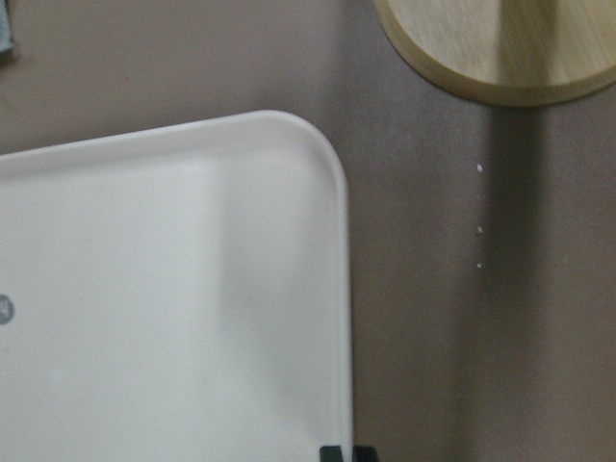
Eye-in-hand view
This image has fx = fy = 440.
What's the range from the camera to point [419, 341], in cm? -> 23.5
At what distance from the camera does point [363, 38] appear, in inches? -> 10.4
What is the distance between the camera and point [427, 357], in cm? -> 23.3
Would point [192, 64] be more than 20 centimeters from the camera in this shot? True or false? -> True
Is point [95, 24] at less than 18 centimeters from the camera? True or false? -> False
